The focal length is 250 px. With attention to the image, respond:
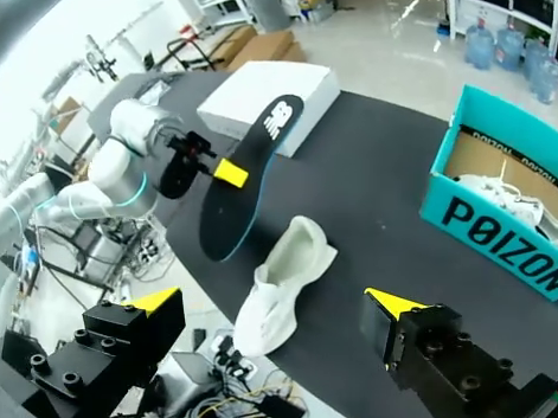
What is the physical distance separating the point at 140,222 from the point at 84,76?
11.065 feet

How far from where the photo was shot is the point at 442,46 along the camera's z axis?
173.7cm

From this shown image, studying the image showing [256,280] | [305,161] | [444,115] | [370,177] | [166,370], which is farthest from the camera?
[444,115]

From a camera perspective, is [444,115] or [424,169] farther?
[444,115]

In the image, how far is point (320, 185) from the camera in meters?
0.590

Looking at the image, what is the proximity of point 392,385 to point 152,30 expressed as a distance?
214.04 inches

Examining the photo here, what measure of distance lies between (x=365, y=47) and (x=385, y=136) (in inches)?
85.89

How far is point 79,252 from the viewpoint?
158.8 cm

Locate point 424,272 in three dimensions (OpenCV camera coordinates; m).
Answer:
(0.279, 0.123, 0.412)

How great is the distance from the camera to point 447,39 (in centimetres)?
177.1

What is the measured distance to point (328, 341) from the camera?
0.420 m

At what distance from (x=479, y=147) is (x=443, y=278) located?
0.342 m

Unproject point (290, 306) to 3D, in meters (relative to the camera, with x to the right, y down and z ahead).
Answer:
(0.021, 0.173, 0.425)

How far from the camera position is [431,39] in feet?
6.018

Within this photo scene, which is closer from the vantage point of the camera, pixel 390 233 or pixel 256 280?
pixel 256 280

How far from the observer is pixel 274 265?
1.554 ft

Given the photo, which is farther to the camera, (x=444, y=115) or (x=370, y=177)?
(x=444, y=115)

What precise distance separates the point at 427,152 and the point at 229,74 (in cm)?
94.8

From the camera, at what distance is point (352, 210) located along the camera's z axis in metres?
0.531

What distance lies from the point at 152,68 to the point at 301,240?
2.772 meters

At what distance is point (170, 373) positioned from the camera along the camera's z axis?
35.84 inches

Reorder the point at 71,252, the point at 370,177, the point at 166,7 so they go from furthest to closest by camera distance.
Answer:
the point at 166,7 > the point at 71,252 > the point at 370,177

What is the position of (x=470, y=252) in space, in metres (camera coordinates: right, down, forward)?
(0.382, 0.089, 0.386)
